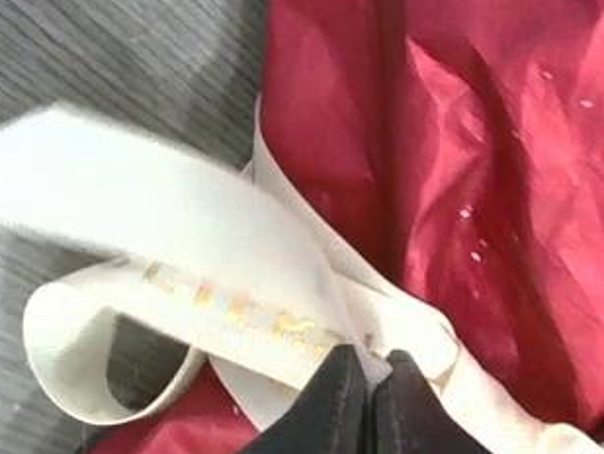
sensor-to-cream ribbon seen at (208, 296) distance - 155mm.
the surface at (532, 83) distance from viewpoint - 126mm.
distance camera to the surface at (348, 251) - 154mm.
